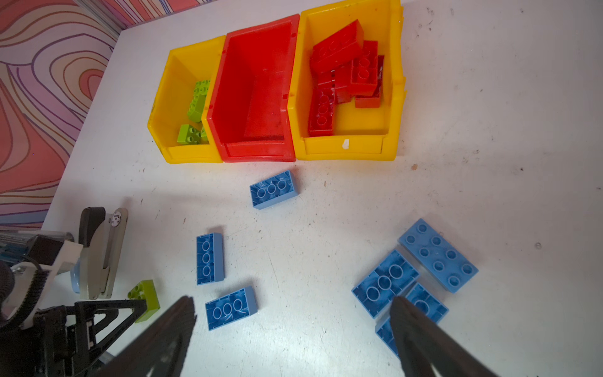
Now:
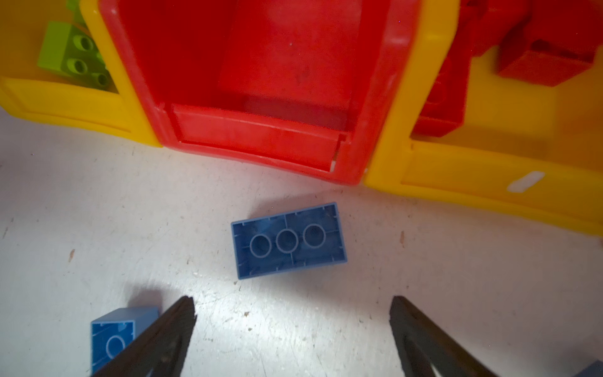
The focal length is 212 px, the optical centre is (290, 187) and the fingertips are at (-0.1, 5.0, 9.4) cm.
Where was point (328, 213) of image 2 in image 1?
[286, 174]
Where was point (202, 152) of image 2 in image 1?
[237, 160]
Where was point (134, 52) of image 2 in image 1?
[215, 128]
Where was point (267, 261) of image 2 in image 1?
[264, 198]
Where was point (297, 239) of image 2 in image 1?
[275, 187]
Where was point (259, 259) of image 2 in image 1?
[261, 198]
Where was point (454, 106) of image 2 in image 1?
[329, 124]
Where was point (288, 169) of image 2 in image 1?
[269, 160]
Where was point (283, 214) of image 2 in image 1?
[269, 178]
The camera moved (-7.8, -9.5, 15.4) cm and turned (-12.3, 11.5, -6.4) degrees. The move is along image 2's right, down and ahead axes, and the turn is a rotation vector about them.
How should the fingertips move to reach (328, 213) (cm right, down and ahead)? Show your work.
In image 1: (286, 174)
Lens distortion: small
Without the rotation = (286, 174) rotated by (12.3, -11.5, 6.4) degrees = (246, 123)
Shift in y = 123 - 213 = -90 px
Pixels from centre = 123 - 187 = -64 px
Depth = (focal length * move down - pixels from centre * move ahead) / shift = (212 * (-9.5) - (-64) * 15.4) / (-90) = (-2014 - (-985.6)) / (-90) = -1028.4 / (-90) = 11.4 cm
Right of the camera = (x - centre x) * depth / focal length = (328 - 290) * 11.4 / 212 = 2.0 cm
Down from the camera = (y - centre y) * depth / focal length = (213 - 187) * 11.4 / 212 = 1.4 cm
From the fingertips = (right, down, depth) - fingertips = (2.0, 1.4, 11.4) - (-0.1, 5.0, 9.4) = (2.1, -3.6, 2.0) cm
Would closing now pinch that exact spot? no
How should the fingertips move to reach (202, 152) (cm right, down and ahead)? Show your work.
In image 1: (237, 160)
Lens distortion: small
Without the rotation = (237, 160) rotated by (12.3, -11.5, 6.4) degrees = (191, 98)
Shift in y = 98 - 152 = -54 px
Pixels from centre = 98 - 187 = -89 px
Depth = (focal length * move down - pixels from centre * move ahead) / shift = (212 * (-9.5) - (-89) * 15.4) / (-54) = (-2014 - (-1370.6)) / (-54) = -643.4 / (-54) = 11.9 cm
Right of the camera ≈ -4.9 cm
Down from the camera ≈ -1.8 cm
From the fingertips = (right, down, depth) - fingertips = (-4.9, -1.8, 11.9) - (-0.1, 5.0, 9.4) = (-4.8, -6.8, 2.5) cm
Would closing now pinch that exact spot? no
